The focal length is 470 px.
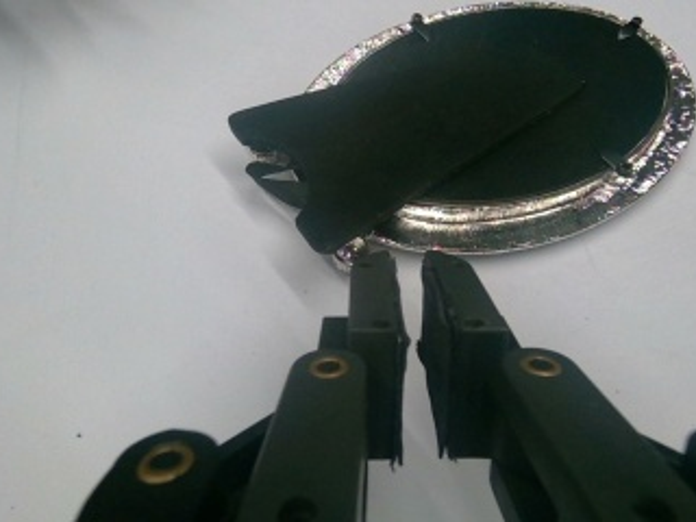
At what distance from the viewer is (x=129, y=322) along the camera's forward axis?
0.14 meters

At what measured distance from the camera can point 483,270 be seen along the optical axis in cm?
15.1

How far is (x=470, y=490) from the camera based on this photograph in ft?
0.38

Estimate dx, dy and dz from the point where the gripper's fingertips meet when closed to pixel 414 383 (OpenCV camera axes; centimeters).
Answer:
(0.3, 2.5, 0.7)

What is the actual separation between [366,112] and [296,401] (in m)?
0.13

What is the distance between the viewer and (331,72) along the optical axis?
0.646 feet

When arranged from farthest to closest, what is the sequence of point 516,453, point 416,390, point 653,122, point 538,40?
point 538,40
point 653,122
point 416,390
point 516,453

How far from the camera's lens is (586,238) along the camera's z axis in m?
0.16

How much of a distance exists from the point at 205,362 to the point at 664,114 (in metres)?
0.19

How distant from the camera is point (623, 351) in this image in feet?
0.44

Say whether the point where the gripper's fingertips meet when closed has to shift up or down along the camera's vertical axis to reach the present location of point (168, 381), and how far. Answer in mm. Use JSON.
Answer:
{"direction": "down", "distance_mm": 27}

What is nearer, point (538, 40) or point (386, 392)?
point (386, 392)

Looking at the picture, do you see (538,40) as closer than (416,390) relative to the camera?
No

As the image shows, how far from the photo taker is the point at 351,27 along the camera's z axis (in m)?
0.22

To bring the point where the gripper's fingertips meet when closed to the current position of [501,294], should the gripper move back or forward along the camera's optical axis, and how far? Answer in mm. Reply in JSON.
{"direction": "forward", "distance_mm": 35}

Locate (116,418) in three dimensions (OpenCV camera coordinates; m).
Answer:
(-0.061, 0.042, 0.128)

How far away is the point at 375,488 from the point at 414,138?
0.11m

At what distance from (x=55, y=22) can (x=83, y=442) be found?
0.664ft

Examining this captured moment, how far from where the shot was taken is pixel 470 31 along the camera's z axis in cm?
20.3

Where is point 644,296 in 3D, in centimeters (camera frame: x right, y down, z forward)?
(9.4, 1.1, 14.5)

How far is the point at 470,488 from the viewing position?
11.7cm

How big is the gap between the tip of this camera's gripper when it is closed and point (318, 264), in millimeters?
47

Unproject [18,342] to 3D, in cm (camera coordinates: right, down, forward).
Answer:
(-9.5, 2.4, 14.0)

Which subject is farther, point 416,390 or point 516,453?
point 416,390

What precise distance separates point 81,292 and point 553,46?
0.20m

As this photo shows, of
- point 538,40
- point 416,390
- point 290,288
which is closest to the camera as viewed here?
point 416,390

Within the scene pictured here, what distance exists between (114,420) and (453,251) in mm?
109
